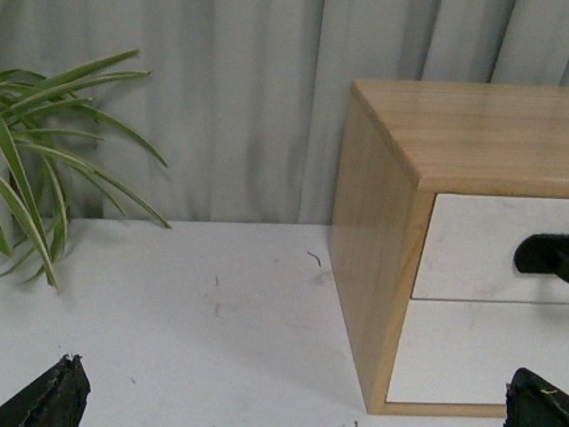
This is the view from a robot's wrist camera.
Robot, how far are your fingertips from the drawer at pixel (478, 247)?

approximately 28.1 centimetres

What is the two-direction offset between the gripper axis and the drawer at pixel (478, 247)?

right by 14.6 centimetres, down by 9.8 centimetres

